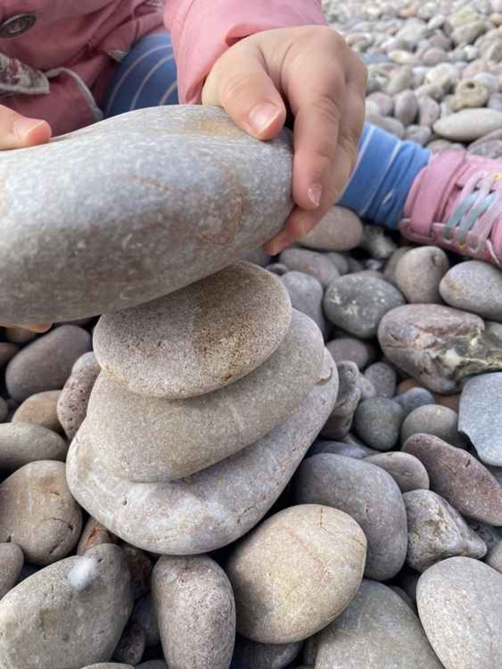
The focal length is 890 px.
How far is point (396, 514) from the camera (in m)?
0.350
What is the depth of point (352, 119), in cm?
36.1
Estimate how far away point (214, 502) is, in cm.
34.2
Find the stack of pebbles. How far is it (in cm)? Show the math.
Position in the image: (201, 412)
Opposite edges: (117, 534), (283, 288)
Size in pixels = sqrt((283 - 117)^2 + (534 - 288)^2) = 297 px
True size: about 11.5 cm
Distance = focal length * true size / size in pixels = 890 * 11.5 / 297 = 34.5 cm
